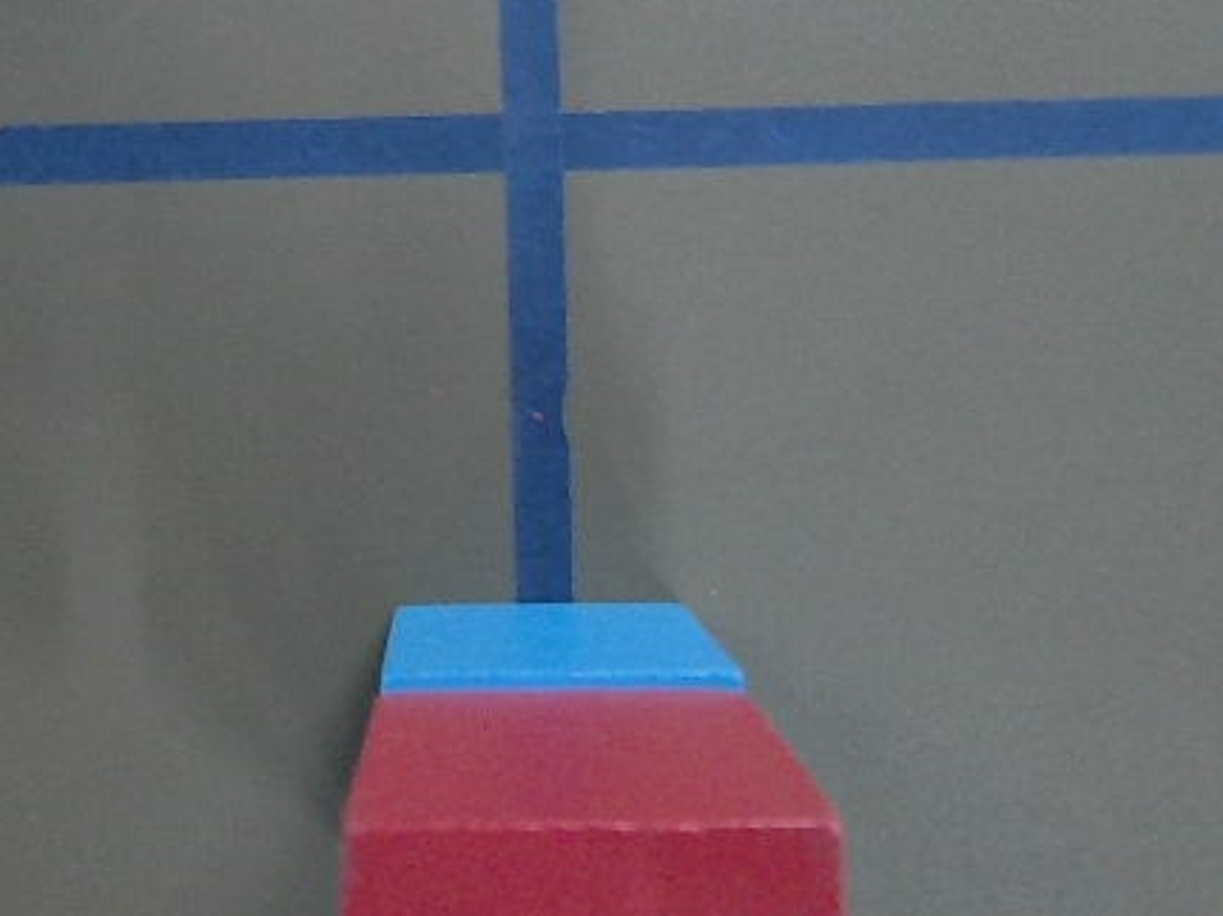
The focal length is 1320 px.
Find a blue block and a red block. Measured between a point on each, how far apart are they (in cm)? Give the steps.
Blue block: pixel (632, 635), depth ≈ 20.4 cm
Red block: pixel (550, 846), depth ≈ 13.3 cm
Offset across the image ≈ 1.6 cm
Depth offset = 20.4 - 13.3 = 7.1 cm
Straight-line distance = √(offset across the image² + depth offset²) = √(1.6² + 7.1²) = 7.3 cm
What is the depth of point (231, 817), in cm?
22.5
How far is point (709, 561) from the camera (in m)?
0.23
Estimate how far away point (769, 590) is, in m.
0.23
